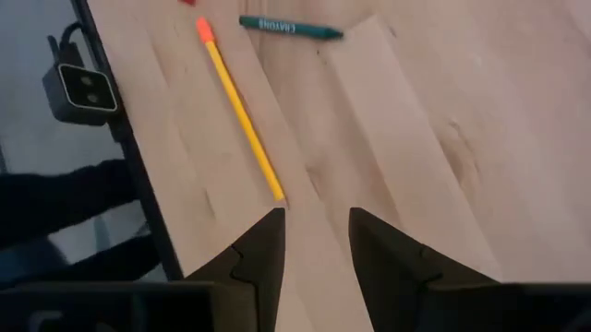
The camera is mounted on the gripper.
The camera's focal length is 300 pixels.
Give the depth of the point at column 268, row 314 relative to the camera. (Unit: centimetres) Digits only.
7.2

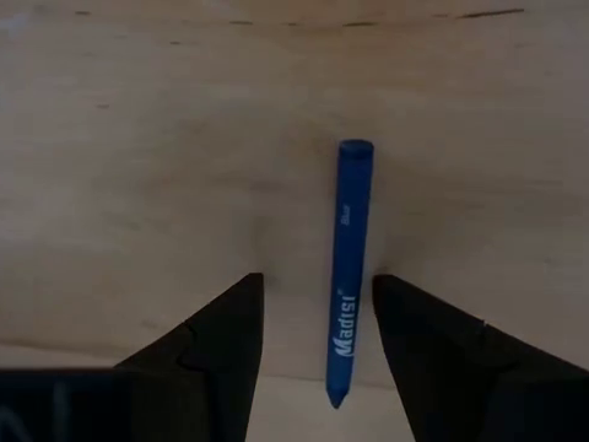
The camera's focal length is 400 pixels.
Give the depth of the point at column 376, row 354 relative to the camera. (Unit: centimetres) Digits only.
12.3

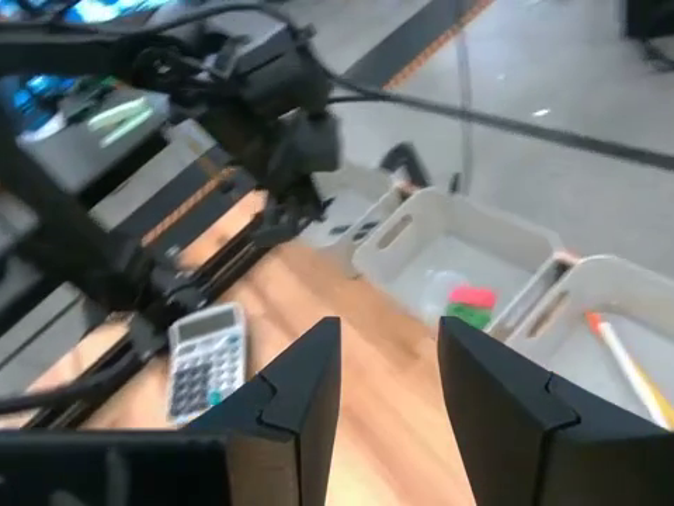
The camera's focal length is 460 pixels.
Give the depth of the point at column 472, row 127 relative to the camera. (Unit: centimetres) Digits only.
211.0

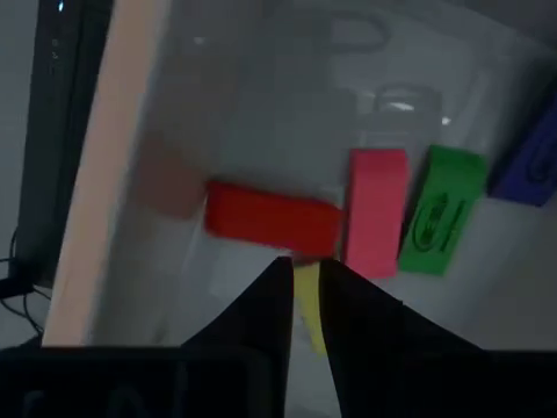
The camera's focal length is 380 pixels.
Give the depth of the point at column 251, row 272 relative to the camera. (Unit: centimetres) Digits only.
14.6

